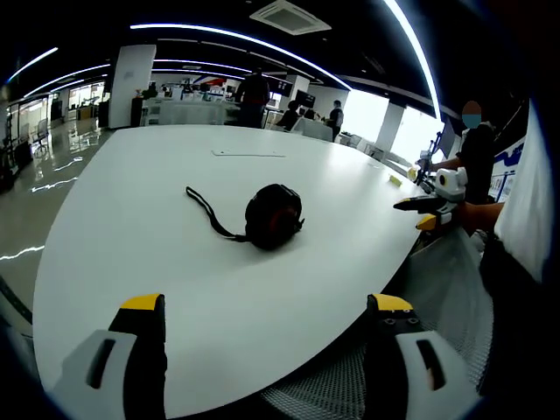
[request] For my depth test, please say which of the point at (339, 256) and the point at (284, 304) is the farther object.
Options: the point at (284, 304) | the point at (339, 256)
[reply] the point at (339, 256)
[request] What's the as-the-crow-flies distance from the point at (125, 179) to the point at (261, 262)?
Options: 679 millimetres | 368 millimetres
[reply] 368 millimetres
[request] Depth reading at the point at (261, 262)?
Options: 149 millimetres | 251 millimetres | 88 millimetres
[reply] 251 millimetres
